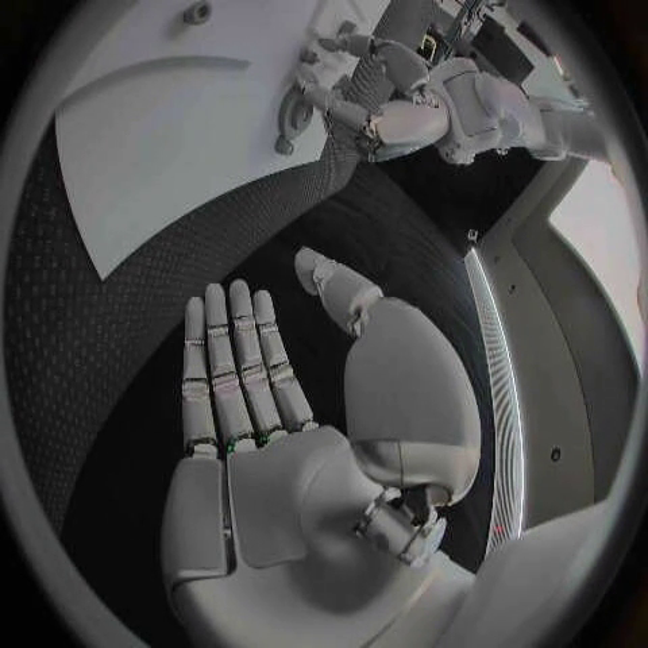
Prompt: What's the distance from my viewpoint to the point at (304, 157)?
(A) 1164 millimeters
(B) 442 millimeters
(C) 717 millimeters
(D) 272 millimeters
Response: (D)

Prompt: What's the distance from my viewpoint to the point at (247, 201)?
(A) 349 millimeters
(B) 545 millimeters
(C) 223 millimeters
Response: (C)

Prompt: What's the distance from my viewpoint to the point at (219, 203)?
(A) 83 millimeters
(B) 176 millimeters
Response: (B)

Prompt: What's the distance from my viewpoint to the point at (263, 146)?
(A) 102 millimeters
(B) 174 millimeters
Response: (B)

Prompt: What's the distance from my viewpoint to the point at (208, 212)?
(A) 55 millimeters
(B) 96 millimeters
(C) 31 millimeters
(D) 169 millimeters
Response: (D)

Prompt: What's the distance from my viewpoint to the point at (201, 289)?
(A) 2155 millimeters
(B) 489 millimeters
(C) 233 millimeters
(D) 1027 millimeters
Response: (C)

